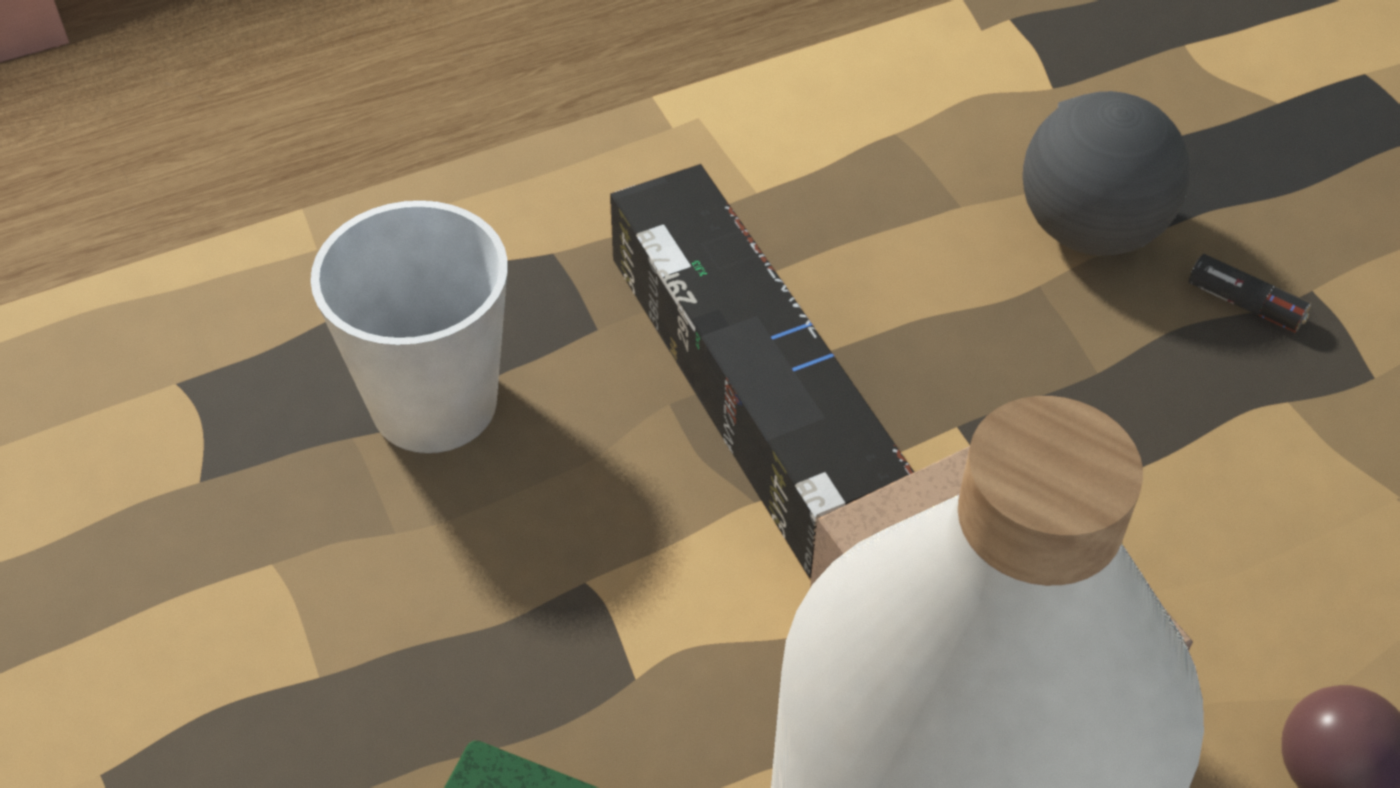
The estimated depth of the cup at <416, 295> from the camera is 0.684 m.
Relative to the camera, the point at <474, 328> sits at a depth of 0.622 m.
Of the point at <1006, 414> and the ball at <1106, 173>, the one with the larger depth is the ball at <1106, 173>.
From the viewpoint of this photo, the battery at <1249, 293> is 0.721 m away.
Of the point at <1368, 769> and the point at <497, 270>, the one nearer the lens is the point at <1368, 769>.
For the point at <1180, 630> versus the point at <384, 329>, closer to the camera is the point at <1180, 630>.
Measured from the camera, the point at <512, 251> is 0.750 m away.
